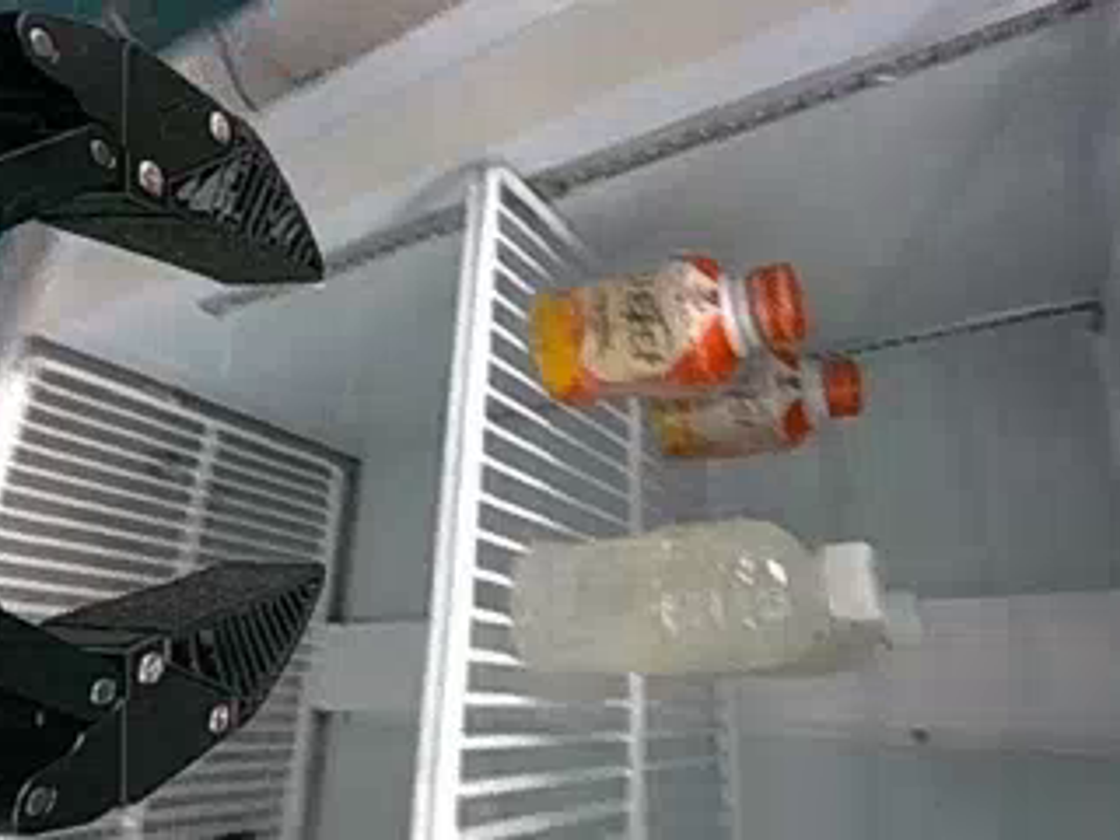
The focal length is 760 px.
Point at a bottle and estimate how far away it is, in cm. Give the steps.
Pixel: (652, 334)
Opposite edges: (536, 366), (804, 297)
Size in the image = √((804 − 536)² + (366 − 297)²) = 277 px
Physical size ≈ 13.3 cm
Depth = focal length × physical size / size in the image = 760 × 13.3 / 277 = 36.5 cm
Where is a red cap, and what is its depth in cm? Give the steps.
Pixel: (778, 302)
Opposite edges: (770, 268), (786, 347)
Size in the image = √((786 − 770)² + (347 − 268)²) = 81 px
Physical size ≈ 3.7 cm
Depth = focal length × physical size / size in the image = 760 × 3.7 / 81 = 34.7 cm
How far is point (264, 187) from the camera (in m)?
0.160
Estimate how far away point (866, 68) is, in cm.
34.1
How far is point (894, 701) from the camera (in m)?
0.520
